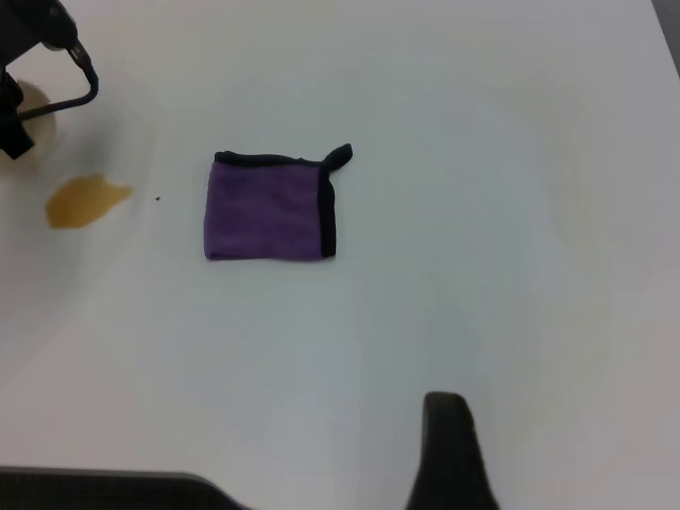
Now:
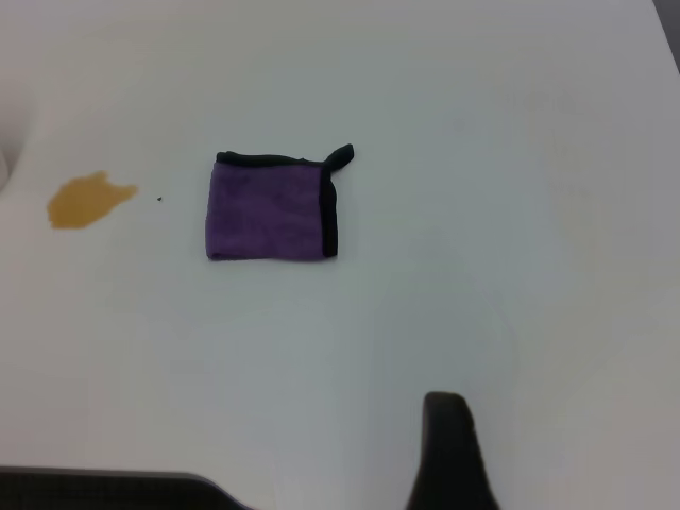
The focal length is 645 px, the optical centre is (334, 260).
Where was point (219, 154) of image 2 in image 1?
[217, 154]
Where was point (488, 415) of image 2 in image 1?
[487, 415]
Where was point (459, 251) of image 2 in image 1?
[458, 250]
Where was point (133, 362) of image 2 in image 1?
[131, 362]
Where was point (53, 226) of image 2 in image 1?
[51, 226]
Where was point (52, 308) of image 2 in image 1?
[50, 308]
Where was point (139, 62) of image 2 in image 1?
[137, 62]
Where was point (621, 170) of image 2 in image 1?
[619, 170]
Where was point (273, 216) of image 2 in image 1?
[271, 215]
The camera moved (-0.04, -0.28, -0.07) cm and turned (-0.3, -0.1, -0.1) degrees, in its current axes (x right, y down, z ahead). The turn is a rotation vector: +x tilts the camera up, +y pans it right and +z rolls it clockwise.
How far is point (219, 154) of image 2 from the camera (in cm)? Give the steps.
Match in image 1: (217, 154)
Lens distortion: small
With the camera's turn undone = (217, 154) rotated by (0.3, 0.1, 0.1) degrees = (218, 150)
Shift in y = 150 - 154 = -4 px, too small to triangulate
Estimated depth ≈ 60.2 cm
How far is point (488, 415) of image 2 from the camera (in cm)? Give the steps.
Match in image 1: (487, 415)
Lens distortion: small
With the camera's turn undone = (487, 415) rotated by (0.3, 0.1, 0.1) degrees = (488, 412)
Shift in y = 412 - 415 = -3 px, too small to triangulate
Estimated depth ≈ 48.1 cm
